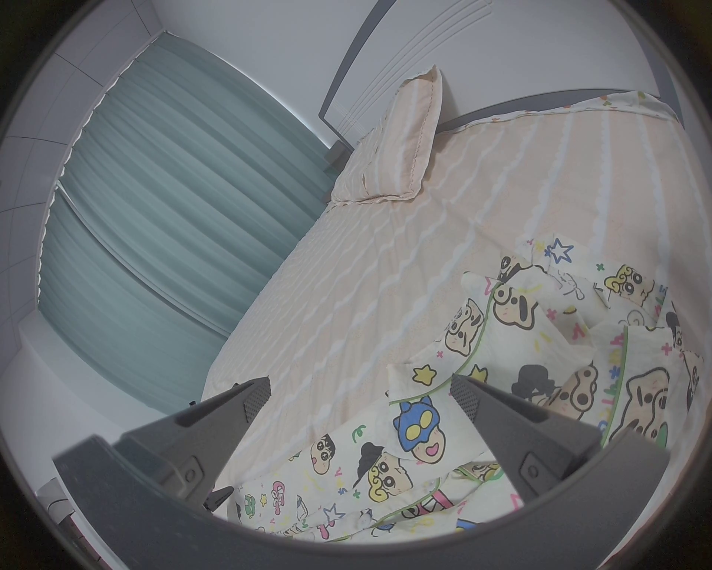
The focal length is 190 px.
Comparing the surface at column 358, row 375 with the surface at column 352, row 149, the nearer to the camera is the surface at column 358, row 375.
A straight line from the surface at column 358, row 375 to the surface at column 325, row 411 would be 0.07 m long.
Along the optical axis, the surface at column 238, row 364 is offset behind the surface at column 396, row 449 by 0.55 m.
From where the picture was taken, the surface at column 506, row 164 is about 0.24 m away.
